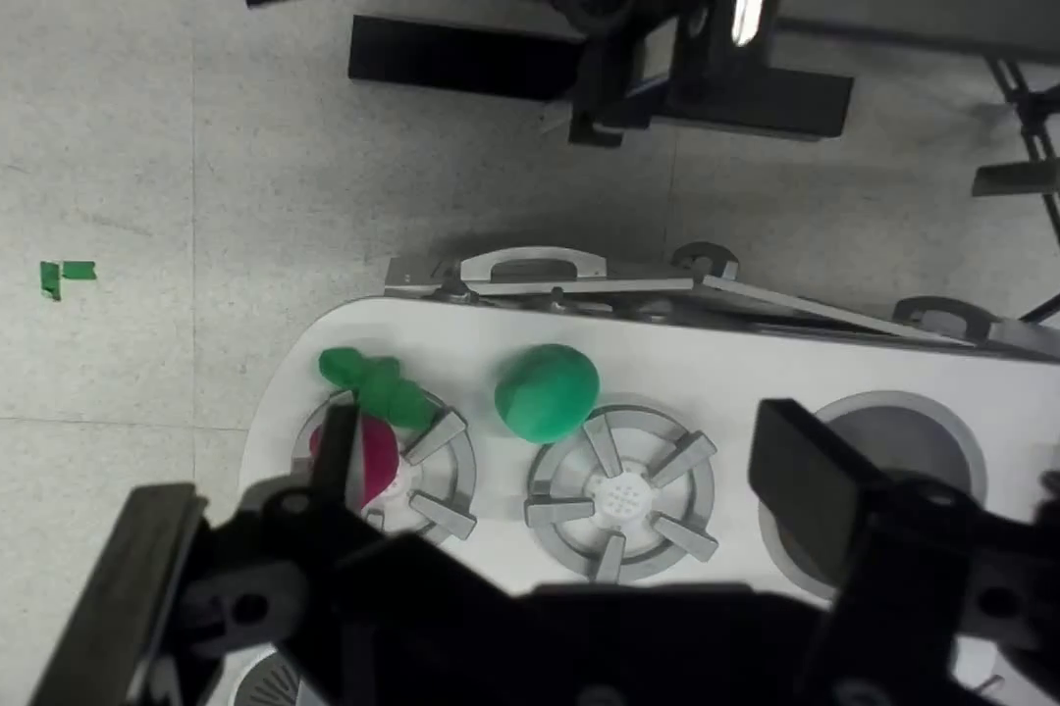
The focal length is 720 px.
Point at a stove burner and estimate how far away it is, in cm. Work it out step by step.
Pixel: (621, 483)
Edge pixels: (529, 494), (713, 492)
Apparent span = √((713 − 529)² + (494 − 492)²) = 184 px
Real span ≈ 13.4 cm
Depth = focal length × real span ÷ apparent span = 720 × 13.4 ÷ 184 = 52.4 cm
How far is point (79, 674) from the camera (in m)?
0.080
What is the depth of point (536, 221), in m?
0.971
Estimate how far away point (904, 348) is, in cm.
51.8
